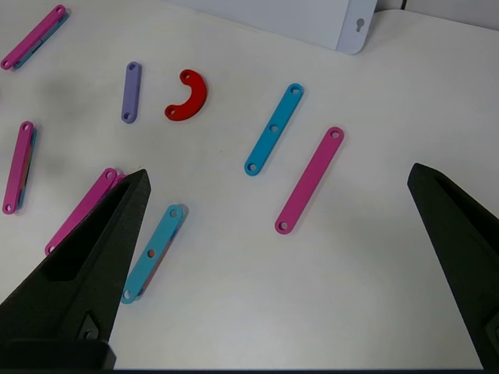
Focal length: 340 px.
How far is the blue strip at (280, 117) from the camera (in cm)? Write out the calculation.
Real size ~ 12.0 cm
Endpoints: (248, 175), (299, 84)
Apparent size = sqrt((299 - 248)**2 + (175 - 84)**2) = 104 px
Depth = focal length * real size / apparent size = 340 * 12.0 / 104 = 39.2 cm
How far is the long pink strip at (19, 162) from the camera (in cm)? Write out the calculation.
Real size ~ 13.0 cm
Endpoints: (9, 214), (27, 121)
Apparent size = sqrt((27 - 9)**2 + (214 - 121)**2) = 95 px
Depth = focal length * real size / apparent size = 340 * 13.0 / 95 = 46.5 cm
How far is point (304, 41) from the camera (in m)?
0.407
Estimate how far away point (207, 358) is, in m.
0.339
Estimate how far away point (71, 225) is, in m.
0.409
